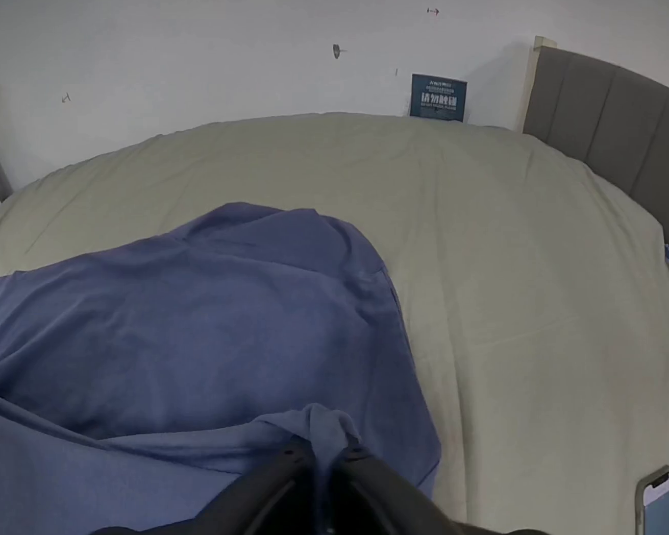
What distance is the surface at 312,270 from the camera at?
Roughly 22.5 cm from the viewpoint.
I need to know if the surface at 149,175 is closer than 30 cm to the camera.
no
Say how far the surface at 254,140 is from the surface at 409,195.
Approximately 37.5 cm.
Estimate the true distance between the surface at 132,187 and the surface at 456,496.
Around 61.1 cm.
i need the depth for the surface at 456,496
Depth: 12.1 cm.
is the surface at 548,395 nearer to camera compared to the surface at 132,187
yes
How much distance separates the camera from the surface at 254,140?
The depth is 55.9 cm.
